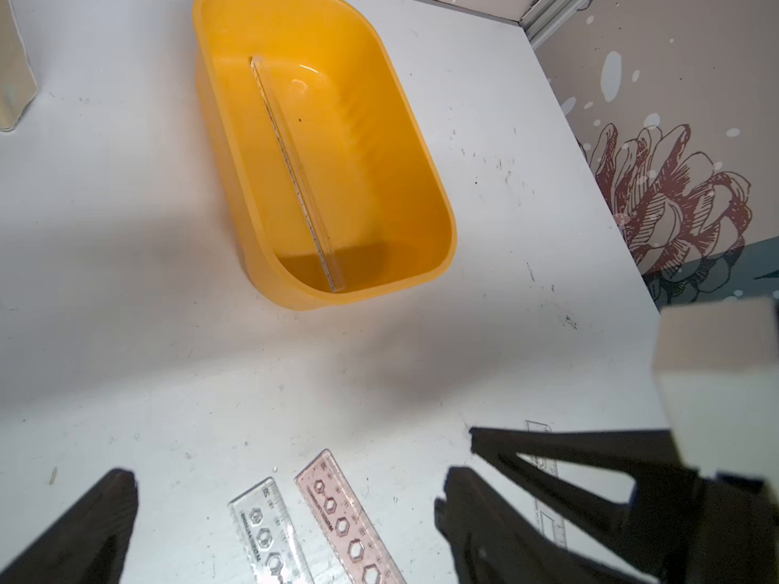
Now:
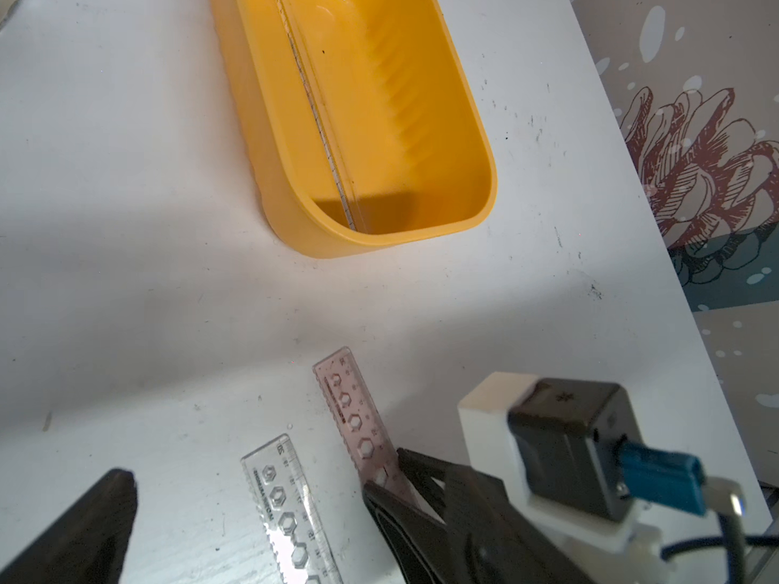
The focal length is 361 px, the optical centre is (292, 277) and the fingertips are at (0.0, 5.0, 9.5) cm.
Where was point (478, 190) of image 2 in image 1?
[440, 242]
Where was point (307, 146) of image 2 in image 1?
[282, 208]
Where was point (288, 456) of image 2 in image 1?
[273, 498]
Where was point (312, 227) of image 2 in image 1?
[285, 285]
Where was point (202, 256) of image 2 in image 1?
[191, 314]
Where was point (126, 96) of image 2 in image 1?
[122, 176]
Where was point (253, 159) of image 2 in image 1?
[235, 222]
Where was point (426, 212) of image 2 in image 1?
[397, 261]
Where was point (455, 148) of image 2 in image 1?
[420, 203]
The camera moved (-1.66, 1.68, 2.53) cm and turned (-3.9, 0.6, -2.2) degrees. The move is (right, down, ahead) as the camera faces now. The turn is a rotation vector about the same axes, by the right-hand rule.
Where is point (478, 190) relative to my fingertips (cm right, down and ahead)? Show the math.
Match in image 1: (440, 242)
Lens distortion: small
Without the rotation = (440, 242) rotated by (3.9, -0.6, 2.2) degrees = (439, 223)
Parallax in x = 439 - 478 = -39 px
Pixels from centre = 439 - 292 = 147 px
Depth = (focal length * move right - pixels from centre * move ahead) / parallax = (361 * (-1.66) - 147 * 2.53) / (-39) = (-599.26 - 371.91) / (-39) = -971.17 / (-39) = 24.9 cm
Right of the camera ~ 12.9 cm
Down from the camera ~ -5.6 cm
Offset = (right, down, depth) - fingertips = (12.9, -5.6, 24.9) - (0.0, 5.0, 9.5) = (12.9, -10.6, 15.4) cm
Between the fingers? no
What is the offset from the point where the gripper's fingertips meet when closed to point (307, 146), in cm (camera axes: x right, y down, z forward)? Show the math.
Match in image 1: (282, 208)
Lens distortion: small, but non-square pixels can throw off triangulation
Depth by eye ~ 26.9 cm
Right of the camera ~ 1.1 cm
Down from the camera ~ -9.1 cm
Offset = (right, down, depth) - fingertips = (1.1, -9.1, 26.9) - (0.0, 5.0, 9.5) = (1.1, -14.1, 17.4) cm
Between the fingers? no
